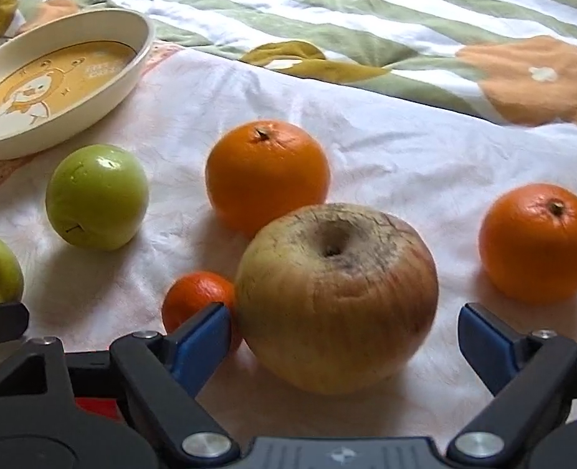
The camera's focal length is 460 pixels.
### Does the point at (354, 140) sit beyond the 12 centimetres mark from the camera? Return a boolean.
True

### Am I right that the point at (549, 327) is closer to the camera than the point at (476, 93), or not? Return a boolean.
True

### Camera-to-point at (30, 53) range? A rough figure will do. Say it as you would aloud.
Thirty-seven centimetres.

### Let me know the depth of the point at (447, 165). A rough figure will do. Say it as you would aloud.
Twenty-five centimetres.

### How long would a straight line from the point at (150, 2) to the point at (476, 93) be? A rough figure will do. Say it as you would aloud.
Seventy-six centimetres.

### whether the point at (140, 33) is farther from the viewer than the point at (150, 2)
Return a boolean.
False

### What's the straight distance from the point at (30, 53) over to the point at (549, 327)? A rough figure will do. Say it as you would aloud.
Forty-seven centimetres.

